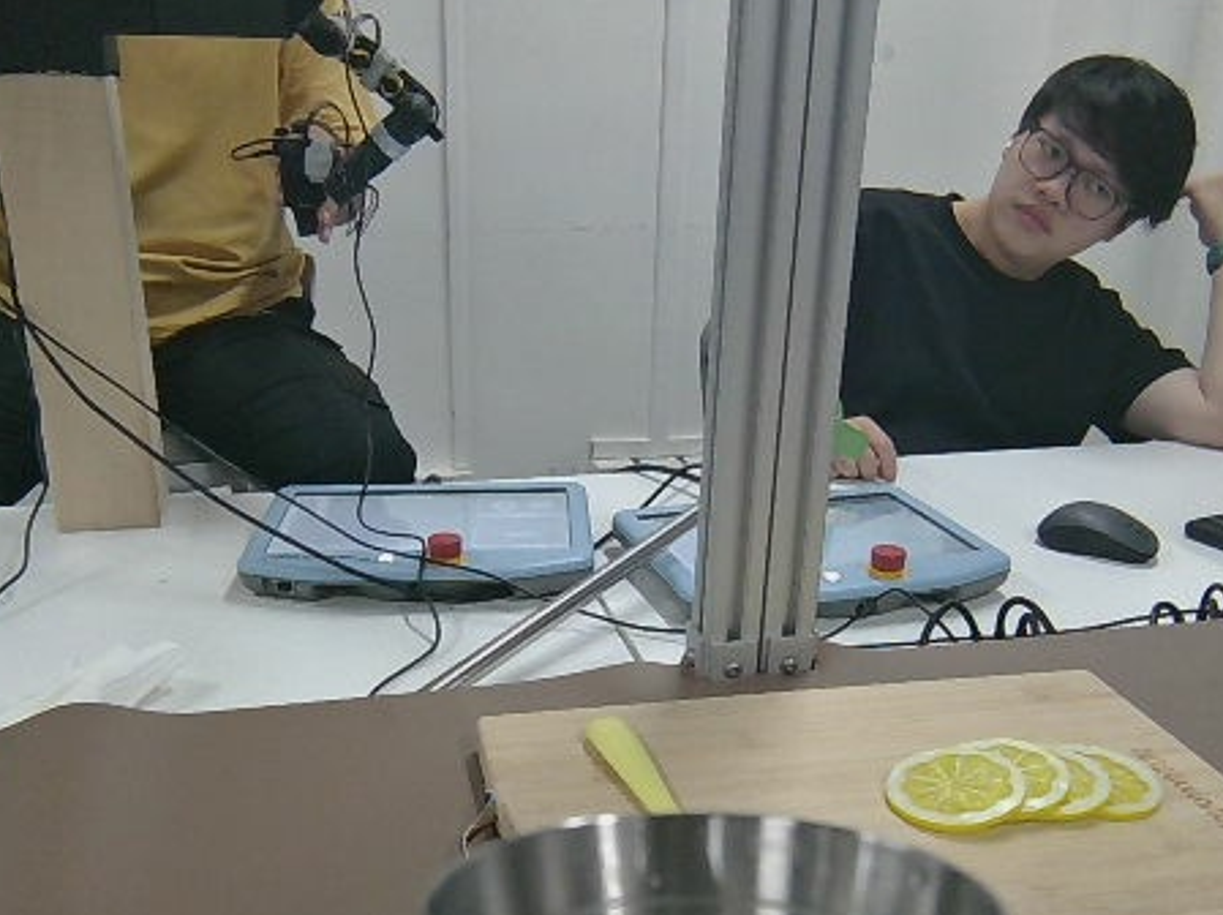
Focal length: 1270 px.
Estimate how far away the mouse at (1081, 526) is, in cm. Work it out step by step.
Physical size ~ 10.0 cm
Opposite edges: (1042, 520), (1155, 539)
Apparent size = sqrt((1155 - 1042)**2 + (539 - 520)**2) = 115 px
Depth = focal length * physical size / apparent size = 1270 * 10.0 / 115 = 110.4 cm
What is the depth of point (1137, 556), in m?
1.151
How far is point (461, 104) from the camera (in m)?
2.315
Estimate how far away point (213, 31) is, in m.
1.045
